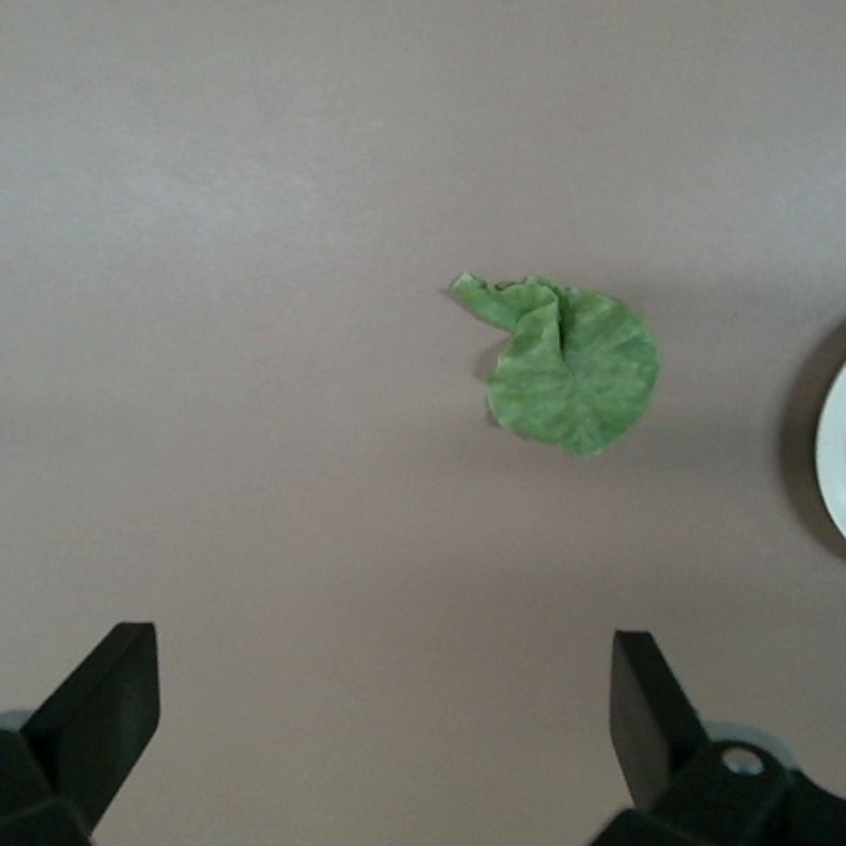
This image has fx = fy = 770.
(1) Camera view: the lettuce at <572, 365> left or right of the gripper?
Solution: right
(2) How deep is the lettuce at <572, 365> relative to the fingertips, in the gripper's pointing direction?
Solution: approx. 0.339 m
